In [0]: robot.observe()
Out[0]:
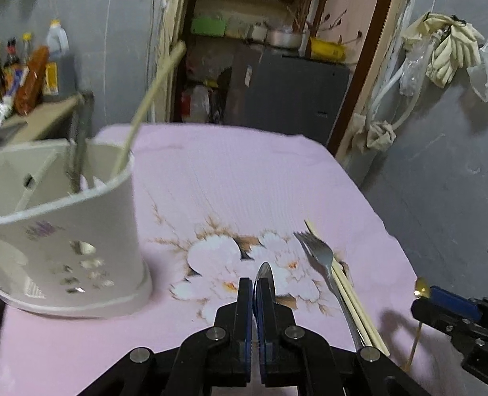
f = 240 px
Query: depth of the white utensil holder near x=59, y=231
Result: around 0.100 m
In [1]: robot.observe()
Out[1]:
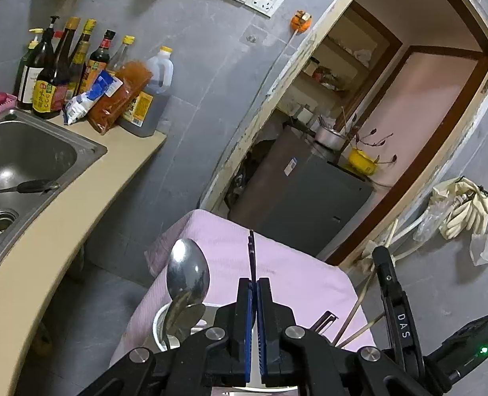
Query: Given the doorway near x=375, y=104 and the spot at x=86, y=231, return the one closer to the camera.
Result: the spot at x=86, y=231
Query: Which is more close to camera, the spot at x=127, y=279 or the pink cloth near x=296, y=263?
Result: the pink cloth near x=296, y=263
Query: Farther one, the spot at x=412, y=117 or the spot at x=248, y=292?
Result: the spot at x=412, y=117
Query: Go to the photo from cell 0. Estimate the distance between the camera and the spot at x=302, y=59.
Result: around 0.985 m
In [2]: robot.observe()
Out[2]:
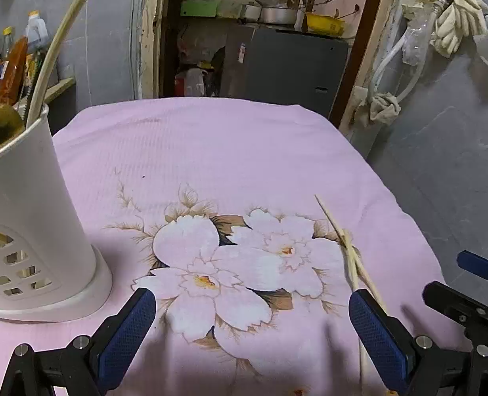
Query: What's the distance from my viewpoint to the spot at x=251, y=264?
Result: around 0.179 m
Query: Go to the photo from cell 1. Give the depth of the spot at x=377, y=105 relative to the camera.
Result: around 1.609 m
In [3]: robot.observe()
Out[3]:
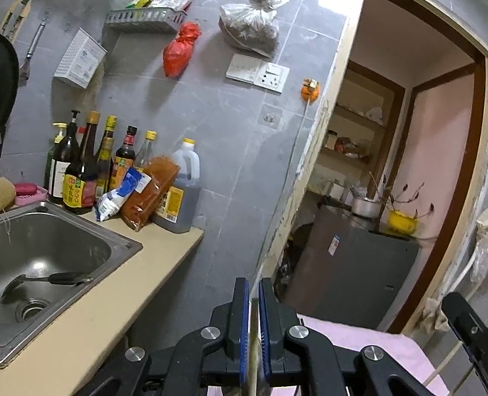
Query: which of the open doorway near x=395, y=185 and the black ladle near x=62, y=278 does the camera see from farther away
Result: the open doorway
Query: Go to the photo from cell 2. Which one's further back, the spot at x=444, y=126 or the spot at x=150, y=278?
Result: the spot at x=444, y=126
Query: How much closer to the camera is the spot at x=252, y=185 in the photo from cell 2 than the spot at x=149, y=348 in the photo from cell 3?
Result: 0.582 m
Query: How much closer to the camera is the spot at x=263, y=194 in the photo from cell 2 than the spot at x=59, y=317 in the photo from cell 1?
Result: 0.450 m
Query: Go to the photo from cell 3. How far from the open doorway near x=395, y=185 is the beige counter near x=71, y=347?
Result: around 1.985 m
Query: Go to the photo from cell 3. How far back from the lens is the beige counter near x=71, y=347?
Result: around 0.196 m
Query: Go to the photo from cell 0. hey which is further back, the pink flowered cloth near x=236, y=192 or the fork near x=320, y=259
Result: the pink flowered cloth
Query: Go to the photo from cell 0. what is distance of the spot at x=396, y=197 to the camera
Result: around 0.778 m
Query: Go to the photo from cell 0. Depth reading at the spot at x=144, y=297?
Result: around 0.184 m
